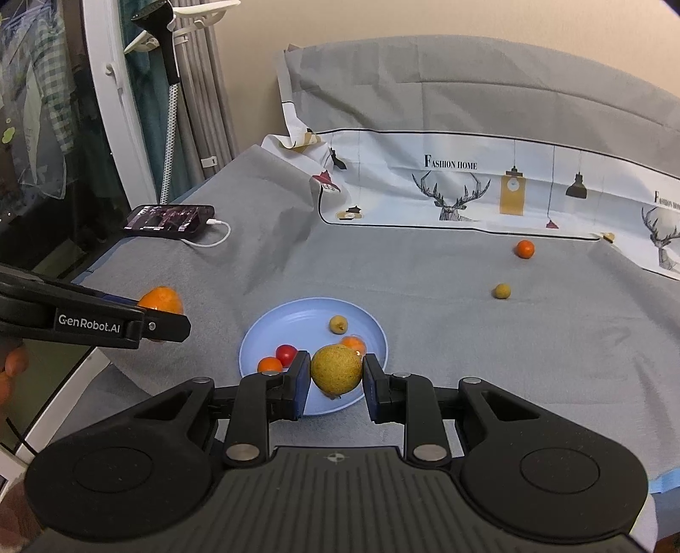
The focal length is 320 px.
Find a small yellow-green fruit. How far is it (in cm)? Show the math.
Location: (337, 368)
Endpoints: (335, 398), (337, 343)
Apparent span = sqrt((337 - 335)^2 + (398 - 343)^2) = 55 px
True span: about 2.3 cm
Depth = focal length * true span / apparent span = 320 * 2.3 / 55 = 13.4 cm
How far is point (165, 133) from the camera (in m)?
0.824
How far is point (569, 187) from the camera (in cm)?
57.5
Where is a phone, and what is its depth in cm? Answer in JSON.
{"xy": [170, 219], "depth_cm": 43.2}
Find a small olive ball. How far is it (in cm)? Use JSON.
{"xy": [502, 292], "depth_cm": 48.4}
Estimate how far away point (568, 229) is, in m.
0.589
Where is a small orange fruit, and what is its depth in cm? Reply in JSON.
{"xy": [525, 249], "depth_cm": 54.9}
